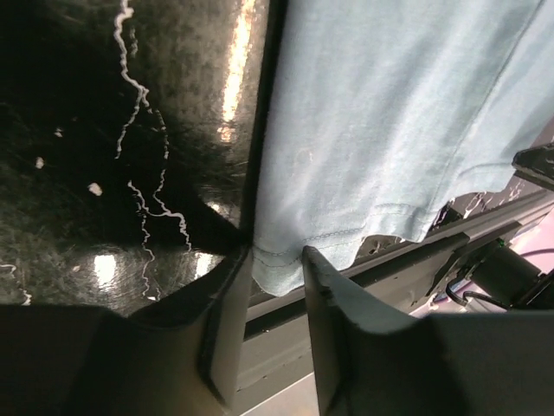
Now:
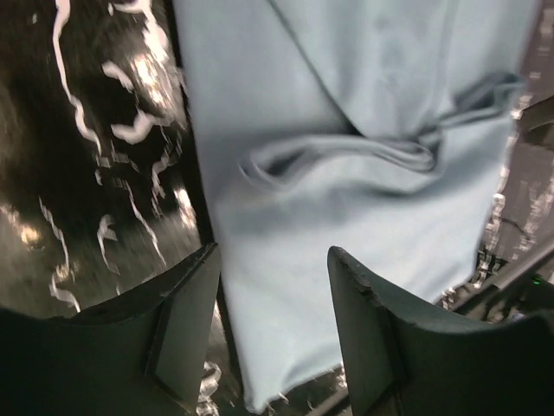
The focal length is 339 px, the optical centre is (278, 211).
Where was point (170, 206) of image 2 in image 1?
moved
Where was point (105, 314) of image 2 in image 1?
on the gripper
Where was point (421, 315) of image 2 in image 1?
on the gripper
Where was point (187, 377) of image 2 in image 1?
on the gripper
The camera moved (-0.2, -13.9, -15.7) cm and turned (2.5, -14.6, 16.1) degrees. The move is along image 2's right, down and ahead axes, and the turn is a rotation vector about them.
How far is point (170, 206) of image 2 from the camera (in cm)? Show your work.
Match in image 1: it moved, so can't triangulate
Depth: about 16.0 cm
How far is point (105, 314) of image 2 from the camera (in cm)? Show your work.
Match in image 1: it moves with the camera, so can't triangulate
Depth: about 7.2 cm
